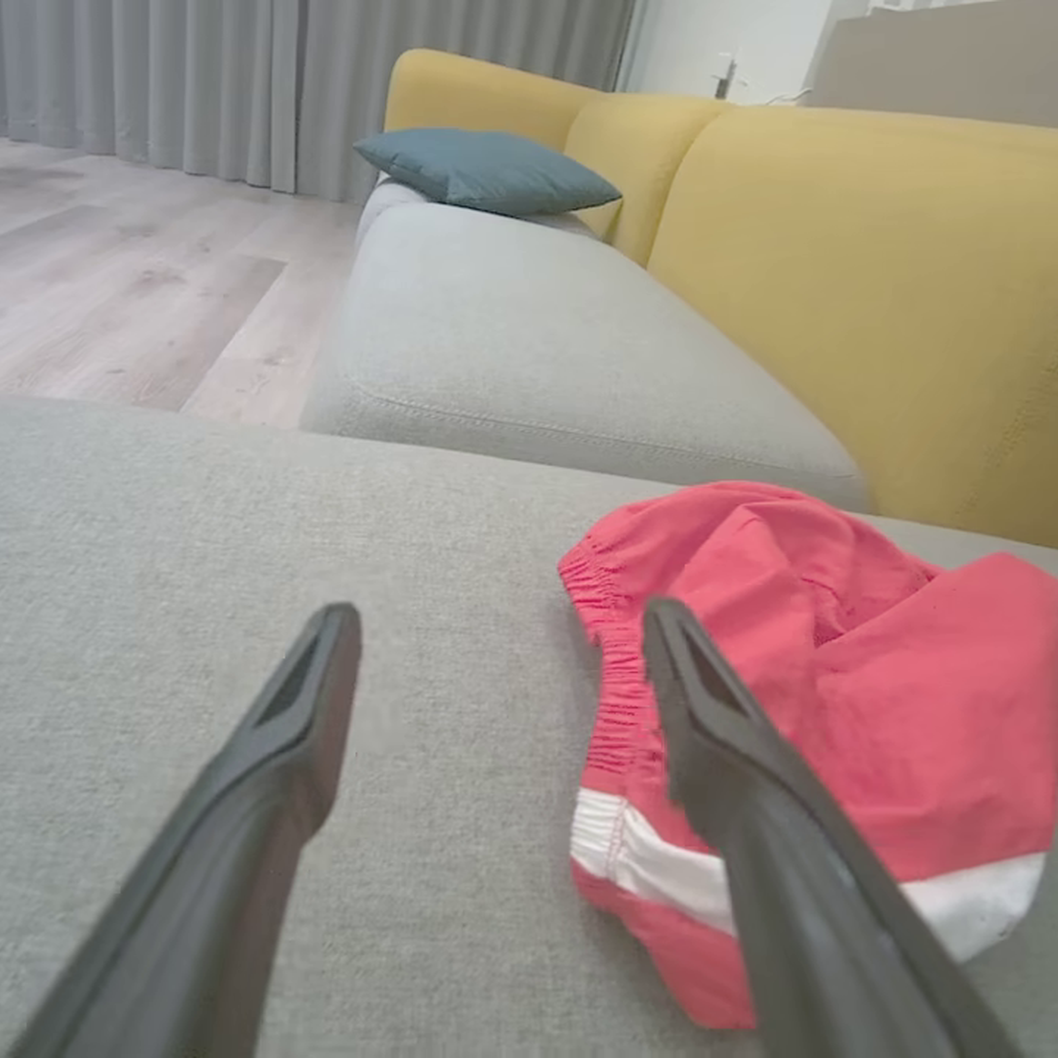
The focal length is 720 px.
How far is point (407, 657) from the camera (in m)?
0.27
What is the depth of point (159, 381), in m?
1.32
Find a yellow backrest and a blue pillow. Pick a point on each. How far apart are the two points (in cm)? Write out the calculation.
Yellow backrest: at (952, 296), depth: about 69.6 cm
Blue pillow: at (482, 169), depth: about 155.4 cm
Gap in the image plane: about 76.5 cm
Depth gap = 155.4 - 69.6 = 85.8 cm
Total distance = sqrt(gap in the image plane^2 + depth gap^2) = sqrt(76.5^2 + 85.8^2) = 115.0 cm
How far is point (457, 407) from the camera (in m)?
0.62
